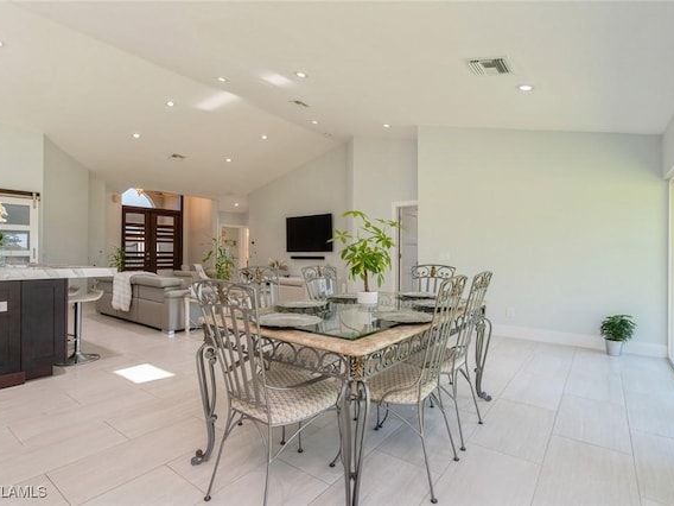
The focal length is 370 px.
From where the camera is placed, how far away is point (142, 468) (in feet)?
6.49

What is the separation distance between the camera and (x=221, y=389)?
10.3 feet

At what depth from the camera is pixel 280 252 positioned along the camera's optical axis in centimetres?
946

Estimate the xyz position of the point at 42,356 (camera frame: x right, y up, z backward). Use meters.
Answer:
(-2.61, -0.92, -3.33)

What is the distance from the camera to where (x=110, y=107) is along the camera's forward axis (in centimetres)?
586

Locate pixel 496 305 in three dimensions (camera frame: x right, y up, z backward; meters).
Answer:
(2.15, -0.71, -4.94)

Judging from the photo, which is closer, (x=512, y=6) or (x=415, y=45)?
(x=512, y=6)

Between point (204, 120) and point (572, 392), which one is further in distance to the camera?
point (204, 120)

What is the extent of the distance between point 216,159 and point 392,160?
3895 mm

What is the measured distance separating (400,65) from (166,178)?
22.8 ft

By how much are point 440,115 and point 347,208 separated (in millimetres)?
3373

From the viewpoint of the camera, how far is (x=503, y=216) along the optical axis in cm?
486

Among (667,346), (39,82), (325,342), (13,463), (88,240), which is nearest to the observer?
(325,342)

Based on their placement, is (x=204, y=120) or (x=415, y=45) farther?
(x=204, y=120)

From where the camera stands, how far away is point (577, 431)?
2.35m

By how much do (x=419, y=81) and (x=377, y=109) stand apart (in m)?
1.35

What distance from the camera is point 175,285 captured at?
17.1 ft

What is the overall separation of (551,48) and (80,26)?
4.68m

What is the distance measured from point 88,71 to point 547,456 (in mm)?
6427

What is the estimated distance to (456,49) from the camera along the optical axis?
2921 mm

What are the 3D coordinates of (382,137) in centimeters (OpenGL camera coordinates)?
(83, 210, -670)

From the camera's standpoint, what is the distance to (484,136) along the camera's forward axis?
4.96 metres

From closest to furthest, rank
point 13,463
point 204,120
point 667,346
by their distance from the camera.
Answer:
point 13,463 < point 667,346 < point 204,120
